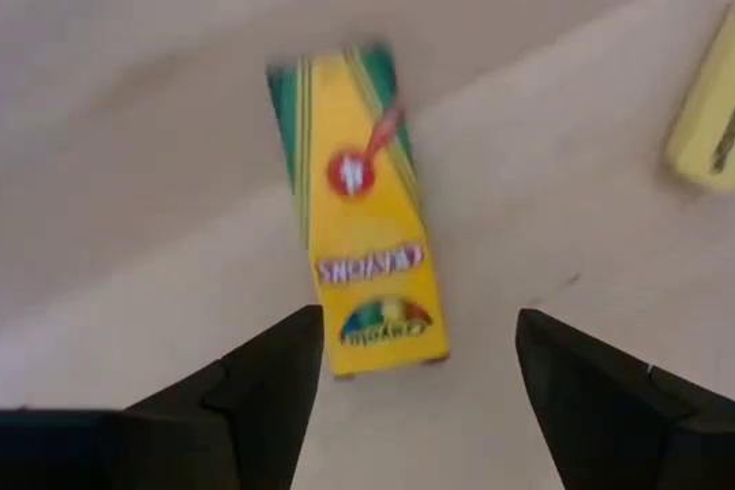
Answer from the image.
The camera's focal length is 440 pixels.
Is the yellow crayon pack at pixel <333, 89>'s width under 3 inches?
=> Yes.
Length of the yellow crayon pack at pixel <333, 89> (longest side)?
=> Roughly 3.9 inches.
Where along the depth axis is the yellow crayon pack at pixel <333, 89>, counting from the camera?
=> Roughly 5.2 inches.
